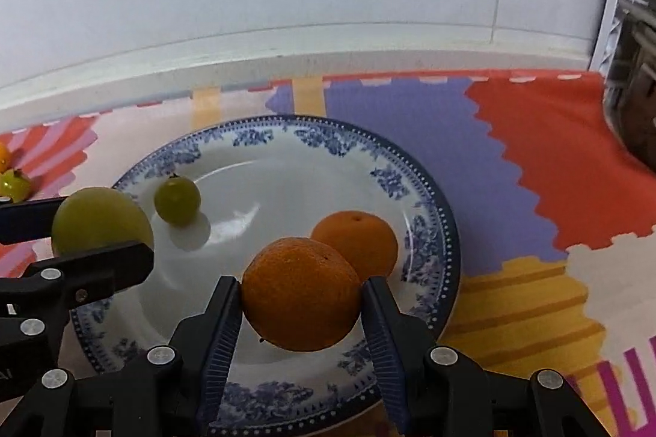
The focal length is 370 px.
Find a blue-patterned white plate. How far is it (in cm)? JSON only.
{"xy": [270, 177], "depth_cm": 23.5}
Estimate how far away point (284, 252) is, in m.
0.11
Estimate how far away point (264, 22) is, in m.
0.28
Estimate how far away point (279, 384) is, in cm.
13.6
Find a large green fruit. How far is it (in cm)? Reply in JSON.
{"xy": [93, 218], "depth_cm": 12.9}
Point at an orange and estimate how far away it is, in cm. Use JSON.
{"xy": [300, 291], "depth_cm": 9.8}
